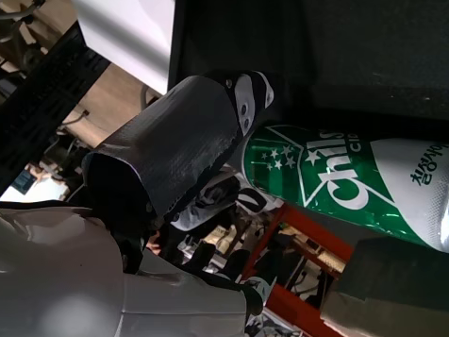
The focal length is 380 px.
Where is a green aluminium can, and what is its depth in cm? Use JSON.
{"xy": [422, 193], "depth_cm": 15.9}
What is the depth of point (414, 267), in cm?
20.8
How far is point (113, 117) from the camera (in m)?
3.273
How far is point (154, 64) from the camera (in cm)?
29.8
